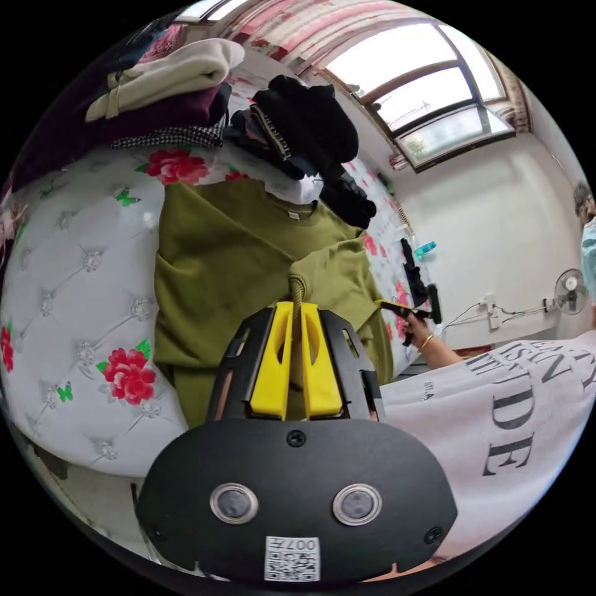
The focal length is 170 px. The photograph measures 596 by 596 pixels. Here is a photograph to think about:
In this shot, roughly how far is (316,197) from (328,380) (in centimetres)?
57.9

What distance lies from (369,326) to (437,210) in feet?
5.776

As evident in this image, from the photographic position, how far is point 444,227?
1266 mm

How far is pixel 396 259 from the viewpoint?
2.992ft

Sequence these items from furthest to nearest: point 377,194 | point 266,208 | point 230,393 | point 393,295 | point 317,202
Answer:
point 377,194 > point 393,295 > point 317,202 > point 266,208 > point 230,393

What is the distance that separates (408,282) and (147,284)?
1.211 meters

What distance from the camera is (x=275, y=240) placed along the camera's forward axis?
1.100 feet

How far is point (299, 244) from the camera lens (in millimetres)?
376

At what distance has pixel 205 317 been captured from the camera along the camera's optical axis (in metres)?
0.212

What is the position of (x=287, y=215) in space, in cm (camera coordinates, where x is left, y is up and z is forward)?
(2.9, 20.4, 38.1)

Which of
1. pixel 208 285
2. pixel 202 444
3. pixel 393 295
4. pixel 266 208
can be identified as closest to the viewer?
pixel 202 444

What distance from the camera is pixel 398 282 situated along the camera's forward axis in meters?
0.822

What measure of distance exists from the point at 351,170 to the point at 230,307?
113.9cm

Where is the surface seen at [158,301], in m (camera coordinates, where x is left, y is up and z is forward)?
(0.173, 0.001, 0.172)

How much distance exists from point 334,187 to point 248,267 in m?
0.447

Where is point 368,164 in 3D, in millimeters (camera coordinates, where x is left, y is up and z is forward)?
(-701, 1401, 1357)

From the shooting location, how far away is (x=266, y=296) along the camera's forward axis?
292 millimetres

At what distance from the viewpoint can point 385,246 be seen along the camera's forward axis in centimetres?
83.9

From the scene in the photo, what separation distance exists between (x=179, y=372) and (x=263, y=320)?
0.536ft

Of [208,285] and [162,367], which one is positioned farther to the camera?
[208,285]

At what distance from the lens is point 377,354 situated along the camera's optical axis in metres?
0.473

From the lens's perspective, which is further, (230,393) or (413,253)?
(413,253)

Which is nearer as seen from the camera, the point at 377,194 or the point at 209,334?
the point at 209,334
